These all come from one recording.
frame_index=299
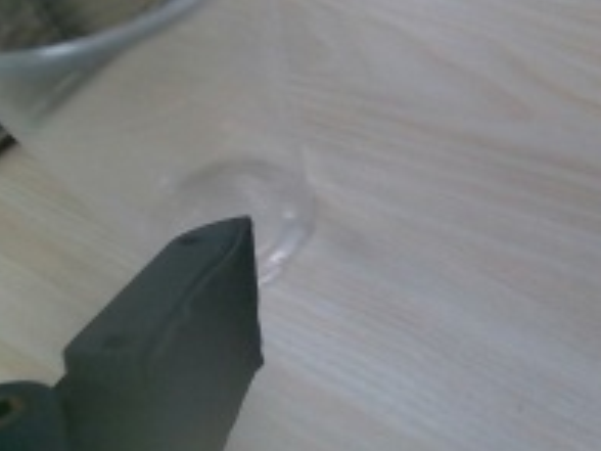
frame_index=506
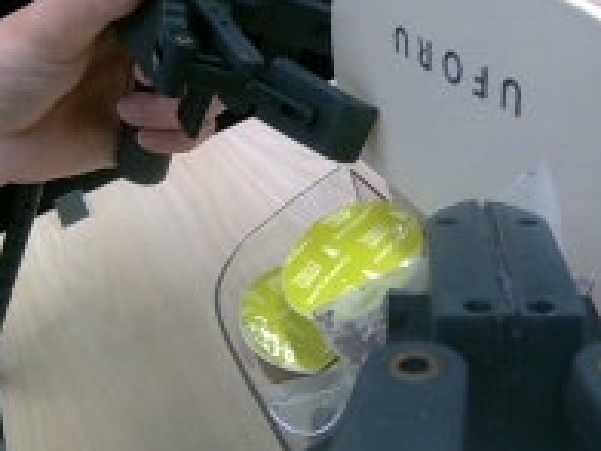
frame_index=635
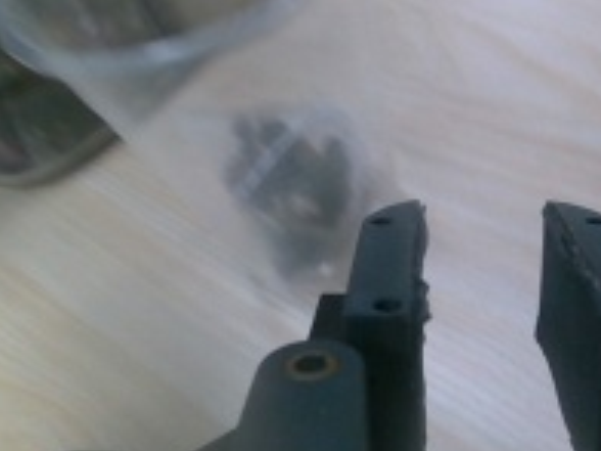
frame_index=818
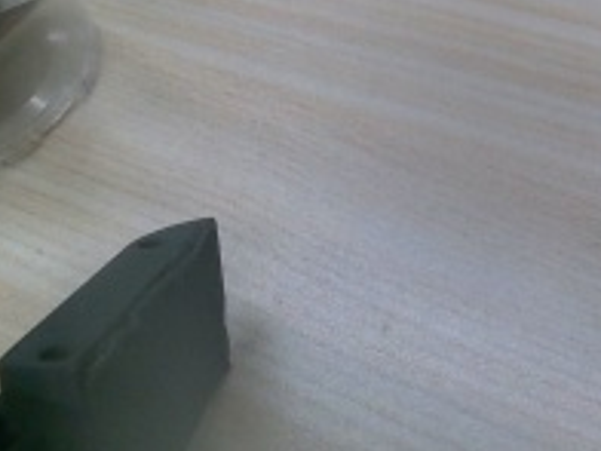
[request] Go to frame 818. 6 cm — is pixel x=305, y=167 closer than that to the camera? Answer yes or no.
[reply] No
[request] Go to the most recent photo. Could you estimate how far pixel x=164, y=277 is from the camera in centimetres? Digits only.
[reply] 8.0
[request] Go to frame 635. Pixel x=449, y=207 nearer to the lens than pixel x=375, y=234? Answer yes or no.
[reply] No
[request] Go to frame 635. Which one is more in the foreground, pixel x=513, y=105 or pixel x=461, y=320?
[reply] pixel x=461, y=320
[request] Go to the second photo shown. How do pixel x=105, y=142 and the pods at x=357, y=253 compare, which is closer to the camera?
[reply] pods at x=357, y=253
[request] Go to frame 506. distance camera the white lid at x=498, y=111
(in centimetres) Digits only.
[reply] 16.8
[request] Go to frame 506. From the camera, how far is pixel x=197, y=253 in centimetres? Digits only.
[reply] 47.1
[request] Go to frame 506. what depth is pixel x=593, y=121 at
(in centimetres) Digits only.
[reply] 13.5
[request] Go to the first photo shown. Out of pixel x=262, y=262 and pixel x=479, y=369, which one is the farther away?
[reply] pixel x=262, y=262
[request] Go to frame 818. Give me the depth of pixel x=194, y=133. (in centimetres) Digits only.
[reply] 13.6
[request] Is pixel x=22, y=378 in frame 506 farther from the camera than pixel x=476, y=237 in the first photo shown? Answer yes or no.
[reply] Yes
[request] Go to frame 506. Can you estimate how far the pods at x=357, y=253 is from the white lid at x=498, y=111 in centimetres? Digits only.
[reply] 8.5
